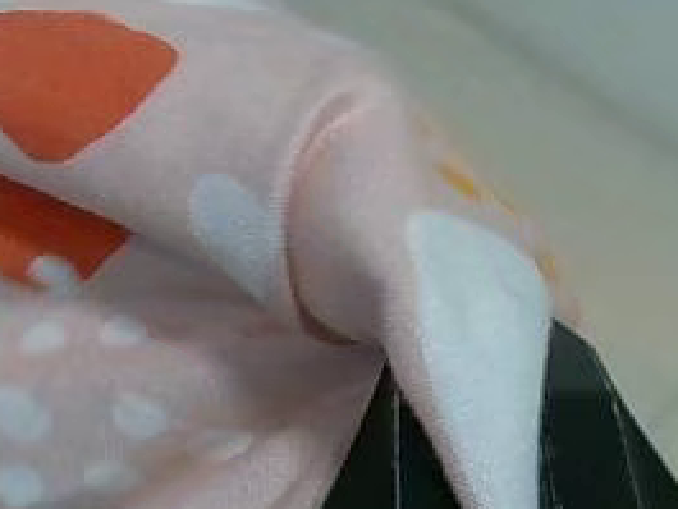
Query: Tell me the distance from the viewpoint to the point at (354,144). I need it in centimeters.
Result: 9.4 cm.
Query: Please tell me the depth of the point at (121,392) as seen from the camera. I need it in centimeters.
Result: Close to 11.7 cm.
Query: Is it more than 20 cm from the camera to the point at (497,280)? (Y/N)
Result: N
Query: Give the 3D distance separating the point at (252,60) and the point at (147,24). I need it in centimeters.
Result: Roughly 1.8 cm in a straight line.
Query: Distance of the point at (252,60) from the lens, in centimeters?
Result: Estimated at 10.8 cm.
